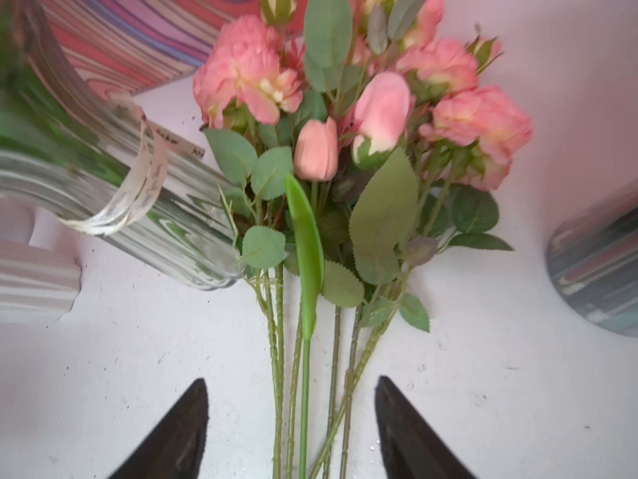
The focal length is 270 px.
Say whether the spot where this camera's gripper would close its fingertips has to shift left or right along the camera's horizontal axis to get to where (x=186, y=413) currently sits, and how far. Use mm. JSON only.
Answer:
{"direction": "left", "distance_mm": 29}

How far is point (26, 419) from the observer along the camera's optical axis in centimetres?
27.3

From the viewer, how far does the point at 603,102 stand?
0.803 ft

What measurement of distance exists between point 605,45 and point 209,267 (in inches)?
15.31

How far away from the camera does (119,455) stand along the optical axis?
0.796 ft

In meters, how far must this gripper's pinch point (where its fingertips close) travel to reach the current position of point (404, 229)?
0.131

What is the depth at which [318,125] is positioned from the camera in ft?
0.654

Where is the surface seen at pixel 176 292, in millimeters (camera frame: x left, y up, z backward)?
(157, -54, -279)

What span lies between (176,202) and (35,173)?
7.3 centimetres

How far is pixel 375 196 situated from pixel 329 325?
0.122 m

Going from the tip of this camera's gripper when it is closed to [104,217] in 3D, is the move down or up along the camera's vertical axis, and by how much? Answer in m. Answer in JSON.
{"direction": "up", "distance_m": 0.062}

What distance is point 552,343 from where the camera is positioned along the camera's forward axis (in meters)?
0.206

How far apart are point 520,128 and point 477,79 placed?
0.050 m

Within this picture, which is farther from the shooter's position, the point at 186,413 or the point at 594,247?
the point at 594,247

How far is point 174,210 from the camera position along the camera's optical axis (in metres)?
0.172

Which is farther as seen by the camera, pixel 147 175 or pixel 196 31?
pixel 196 31

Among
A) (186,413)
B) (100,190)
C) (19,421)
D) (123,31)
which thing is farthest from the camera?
(123,31)

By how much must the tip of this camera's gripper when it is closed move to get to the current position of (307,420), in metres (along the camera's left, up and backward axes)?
(0.002, -0.086, -0.122)

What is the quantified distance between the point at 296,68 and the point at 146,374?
0.307m

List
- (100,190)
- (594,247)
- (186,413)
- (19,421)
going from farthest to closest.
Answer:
(19,421), (594,247), (100,190), (186,413)

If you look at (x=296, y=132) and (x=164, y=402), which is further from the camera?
(x=164, y=402)

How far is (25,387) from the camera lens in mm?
285

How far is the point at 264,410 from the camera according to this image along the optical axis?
23.0 centimetres

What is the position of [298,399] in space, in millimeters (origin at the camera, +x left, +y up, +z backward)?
(19, -127, -228)

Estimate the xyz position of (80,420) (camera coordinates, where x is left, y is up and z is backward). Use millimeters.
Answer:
(254, -180, -260)

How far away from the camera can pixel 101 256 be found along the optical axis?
315mm

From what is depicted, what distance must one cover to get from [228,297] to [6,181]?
0.186 metres
